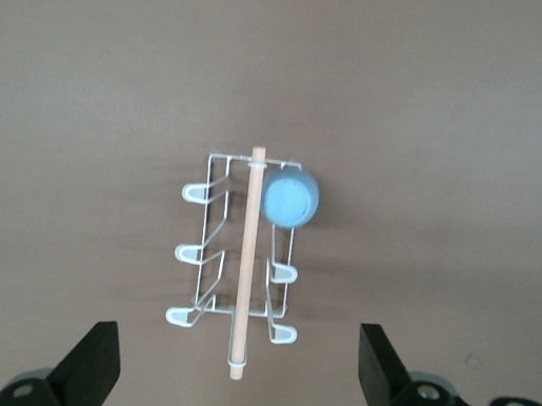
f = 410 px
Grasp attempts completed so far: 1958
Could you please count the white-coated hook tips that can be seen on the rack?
There are five white-coated hook tips visible.
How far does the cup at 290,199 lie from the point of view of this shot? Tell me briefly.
The distance between the lens and the cup at 290,199 is 43.7 cm.
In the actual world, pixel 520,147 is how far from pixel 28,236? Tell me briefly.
A straight line from pixel 520,147 to pixel 28,236 would be 73.6 cm long.
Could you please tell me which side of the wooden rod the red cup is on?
Right side, but it's blue.
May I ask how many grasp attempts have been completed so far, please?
1958 grasp attempts
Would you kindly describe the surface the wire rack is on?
A plain greyish-brown surface
